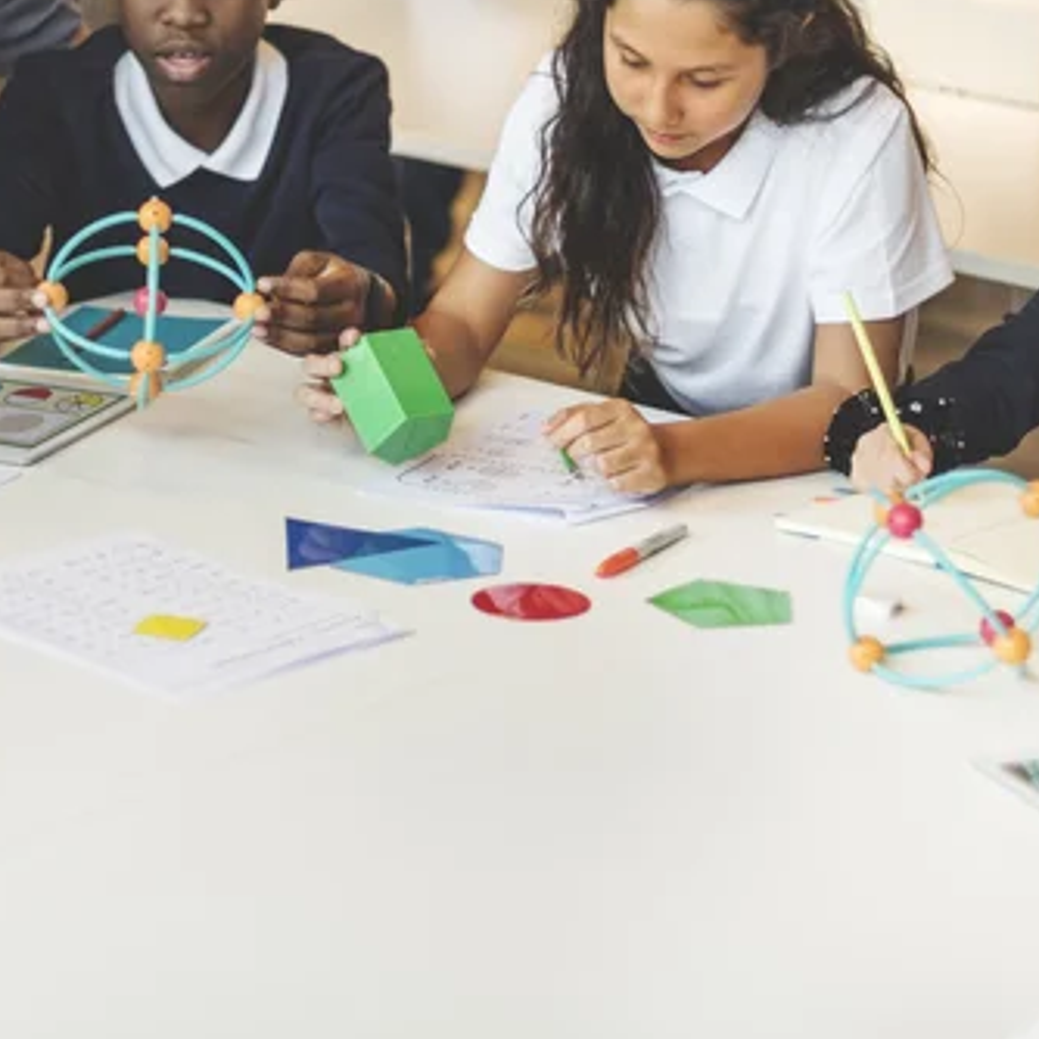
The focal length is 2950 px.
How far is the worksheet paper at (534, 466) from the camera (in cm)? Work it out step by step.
Edge pixels: (399, 473), (645, 506)
Real size ≈ 17.7 cm
Size in pixels = √((645 - 399)² + (506 - 473)²) = 248 px
Distance = focal length × real size / size in pixels = 2950 × 17.7 / 248 = 210.5 cm
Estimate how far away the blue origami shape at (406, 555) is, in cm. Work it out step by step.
Edge pixels: (285, 545), (502, 562)
Real size ≈ 14.5 cm
Size in pixels = √((502 - 285)² + (562 - 545)²) = 218 px
Distance = focal length × real size / size in pixels = 2950 × 14.5 / 218 = 196.2 cm
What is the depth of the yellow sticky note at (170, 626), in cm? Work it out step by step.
Edge pixels: (135, 623), (204, 631)
Real size ≈ 4.3 cm
Size in pixels = √((204 - 135)² + (631 - 623)²) = 69 px
Distance = focal length × real size / size in pixels = 2950 × 4.3 / 69 = 183.8 cm
